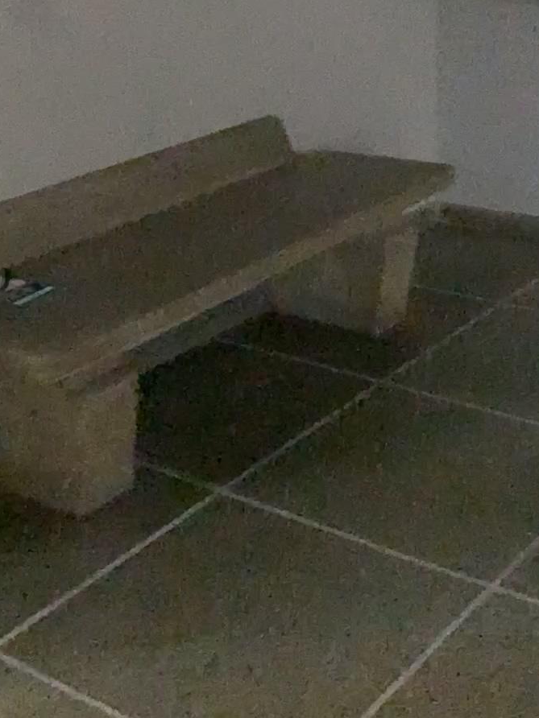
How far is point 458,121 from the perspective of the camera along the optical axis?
4627 mm

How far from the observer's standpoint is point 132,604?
2.58 m

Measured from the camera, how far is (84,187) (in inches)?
129

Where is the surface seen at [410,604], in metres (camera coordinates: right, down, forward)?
(0.27, 0.47, 2.55)

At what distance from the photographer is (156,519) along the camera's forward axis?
2878mm

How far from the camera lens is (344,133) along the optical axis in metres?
4.23

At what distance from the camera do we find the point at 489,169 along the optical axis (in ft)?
15.3

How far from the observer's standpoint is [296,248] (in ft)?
10.6

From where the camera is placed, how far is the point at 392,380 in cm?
350

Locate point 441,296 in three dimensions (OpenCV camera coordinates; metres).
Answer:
(0.53, -0.20, 4.02)

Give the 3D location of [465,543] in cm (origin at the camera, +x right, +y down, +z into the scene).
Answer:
(40, 38, 274)

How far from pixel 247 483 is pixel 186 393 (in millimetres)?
505

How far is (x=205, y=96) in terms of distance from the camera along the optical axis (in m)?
3.63
